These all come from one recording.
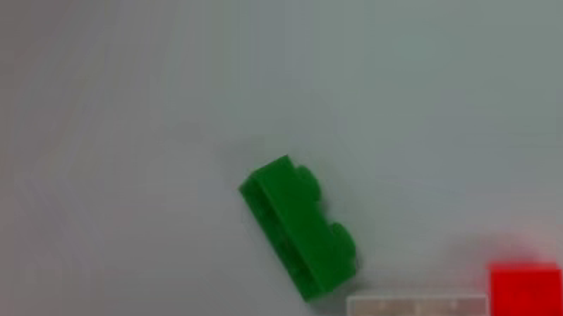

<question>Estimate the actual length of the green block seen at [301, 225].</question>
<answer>0.032 meters</answer>
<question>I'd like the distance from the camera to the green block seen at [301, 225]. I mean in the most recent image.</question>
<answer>0.192 meters</answer>
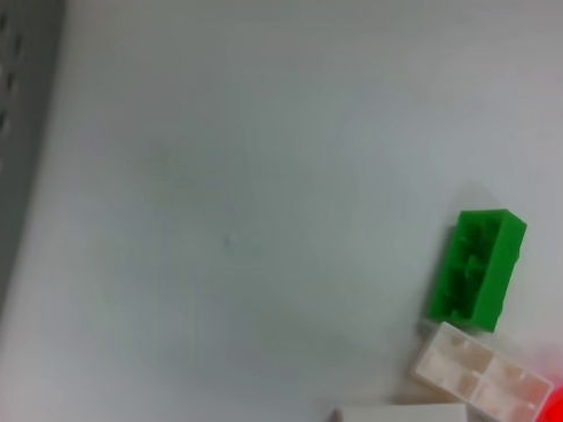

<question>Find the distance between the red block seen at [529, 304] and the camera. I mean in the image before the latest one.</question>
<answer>0.188 meters</answer>
